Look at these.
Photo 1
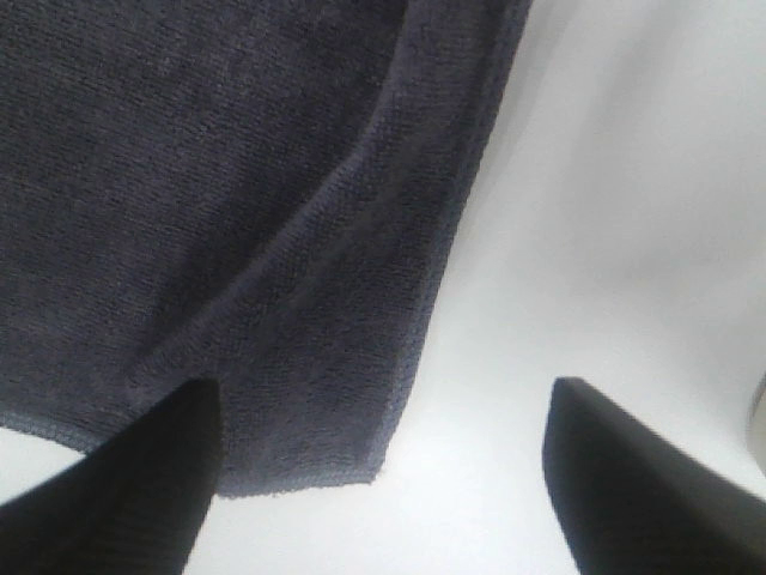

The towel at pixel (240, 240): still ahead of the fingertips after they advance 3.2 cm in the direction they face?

Yep.

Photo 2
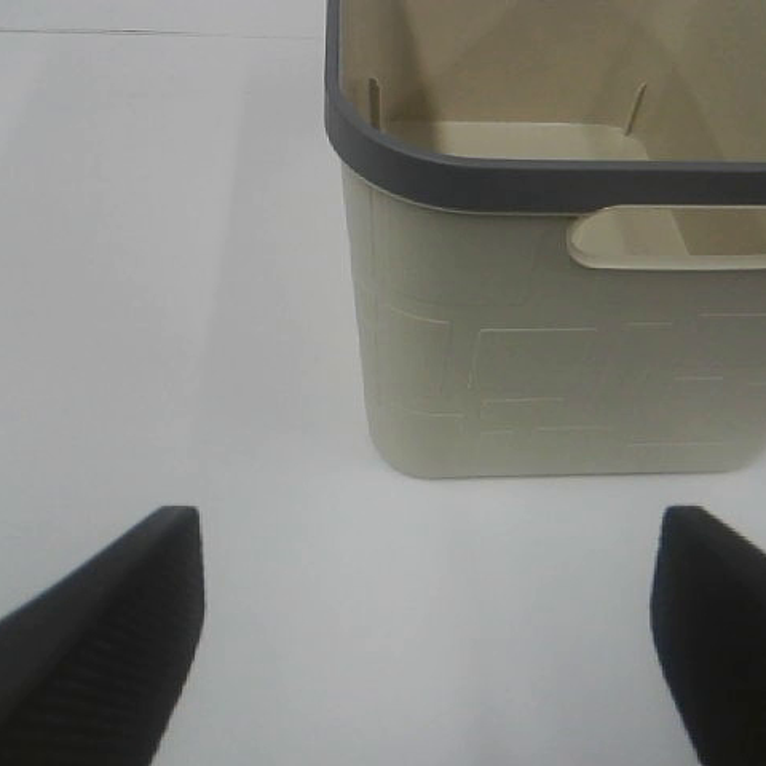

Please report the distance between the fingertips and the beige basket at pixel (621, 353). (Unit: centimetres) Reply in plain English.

20.4 cm from the fingertips.

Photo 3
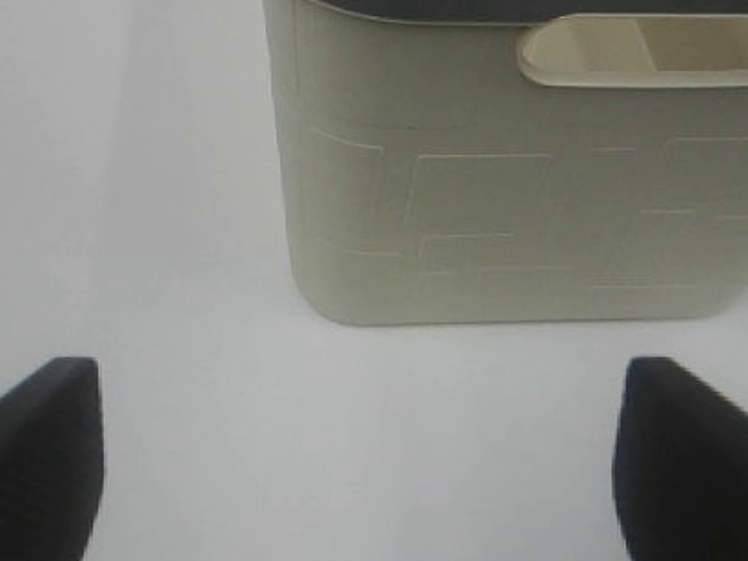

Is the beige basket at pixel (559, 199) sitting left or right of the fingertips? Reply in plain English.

Right, that's it.

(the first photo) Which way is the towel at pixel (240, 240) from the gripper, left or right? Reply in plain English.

left

